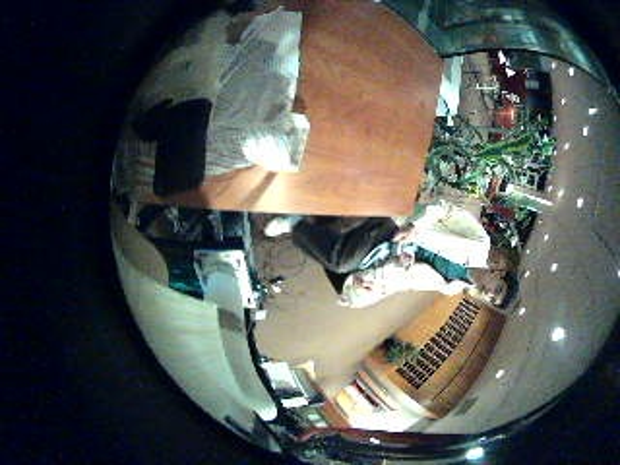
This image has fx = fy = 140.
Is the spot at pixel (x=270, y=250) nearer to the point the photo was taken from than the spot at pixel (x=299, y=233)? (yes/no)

No

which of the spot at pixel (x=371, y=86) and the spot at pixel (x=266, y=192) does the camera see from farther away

The spot at pixel (x=371, y=86) lies farther out.

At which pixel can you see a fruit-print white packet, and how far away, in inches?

I don't see a fruit-print white packet.

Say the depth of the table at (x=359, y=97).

About 10.3 in from the camera.

